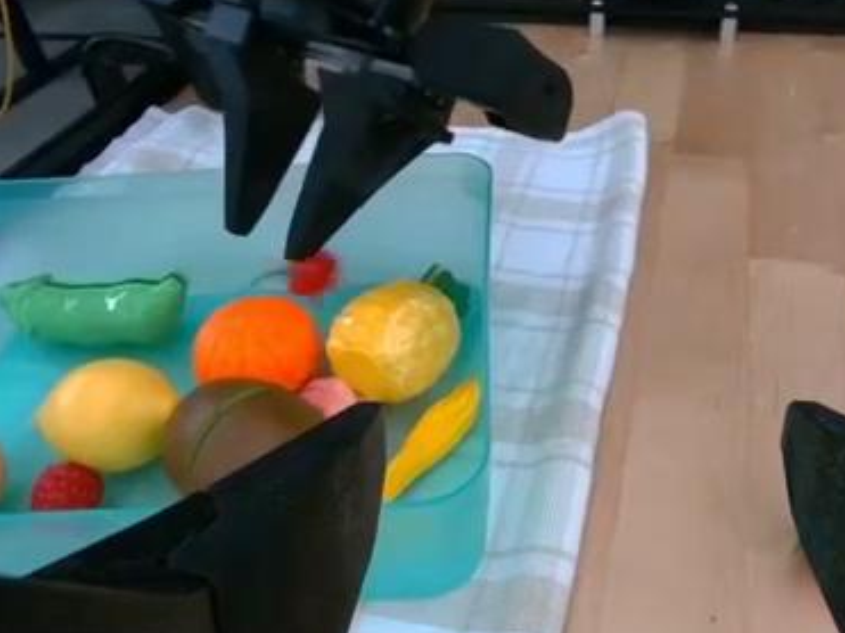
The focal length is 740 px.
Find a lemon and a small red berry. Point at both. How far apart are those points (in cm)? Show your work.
Lemon: at (103, 415), depth ≈ 27.0 cm
Small red berry: at (67, 488), depth ≈ 26.5 cm
Difference in the image plane ≈ 2.8 cm
Depth difference = 27.0 - 26.5 = 0.5 cm
Straight-line distance = √(difference in the image plane² + depth difference²) = √(2.8² + 0.5²) = 2.8 cm
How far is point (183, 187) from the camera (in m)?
0.35
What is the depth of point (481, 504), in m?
0.22
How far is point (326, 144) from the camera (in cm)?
27.8
